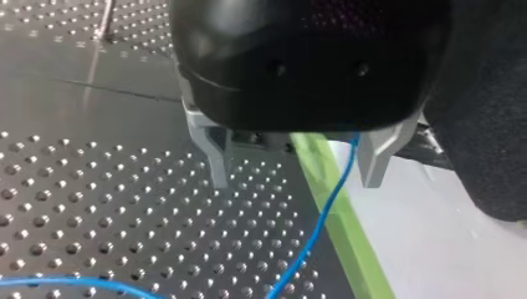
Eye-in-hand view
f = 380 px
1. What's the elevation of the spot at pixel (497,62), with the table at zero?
13.8 cm
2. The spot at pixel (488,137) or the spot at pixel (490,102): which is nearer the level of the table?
the spot at pixel (488,137)
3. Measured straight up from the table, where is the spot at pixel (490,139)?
6.5 cm
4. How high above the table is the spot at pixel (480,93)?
9.2 cm
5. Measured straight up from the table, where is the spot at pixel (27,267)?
0.0 cm
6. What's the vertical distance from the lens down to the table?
25.4 cm
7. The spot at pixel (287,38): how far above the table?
22.4 cm
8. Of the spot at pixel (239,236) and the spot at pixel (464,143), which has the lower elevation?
the spot at pixel (239,236)
